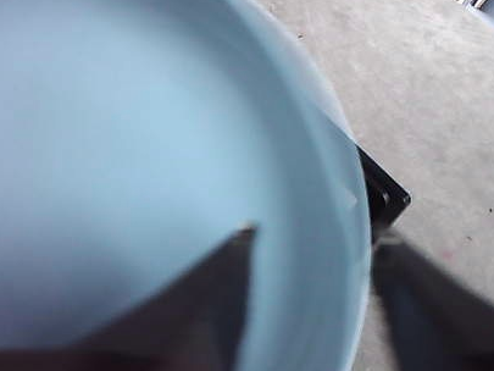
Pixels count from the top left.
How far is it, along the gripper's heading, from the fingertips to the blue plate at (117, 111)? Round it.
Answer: 4 cm.
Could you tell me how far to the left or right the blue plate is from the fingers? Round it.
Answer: 6 cm to the left.
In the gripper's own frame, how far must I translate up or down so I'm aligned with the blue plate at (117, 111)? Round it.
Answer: 2 cm up.
